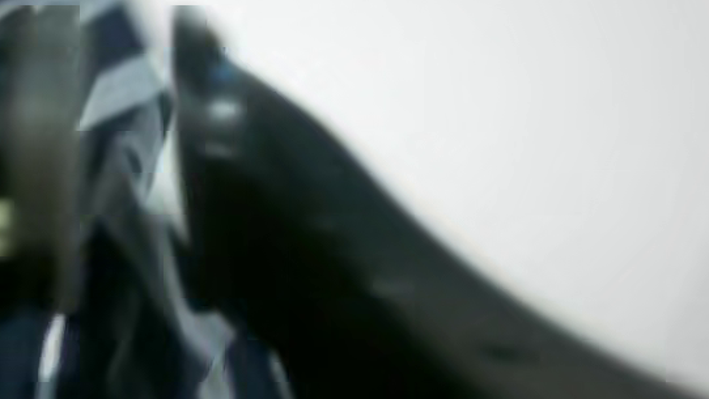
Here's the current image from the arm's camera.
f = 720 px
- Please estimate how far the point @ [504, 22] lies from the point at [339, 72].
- 6.4 cm
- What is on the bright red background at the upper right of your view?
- The background there is white, not red.
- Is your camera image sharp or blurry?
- It is blurry.
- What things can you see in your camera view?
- I see a large dark curved object, some blue and white patterned material that looks like fabric, and a plain pale background.
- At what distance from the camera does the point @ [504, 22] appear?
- 25.2 cm
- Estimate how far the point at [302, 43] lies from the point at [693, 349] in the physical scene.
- 17.6 cm
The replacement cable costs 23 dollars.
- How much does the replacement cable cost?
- 23 dollars.
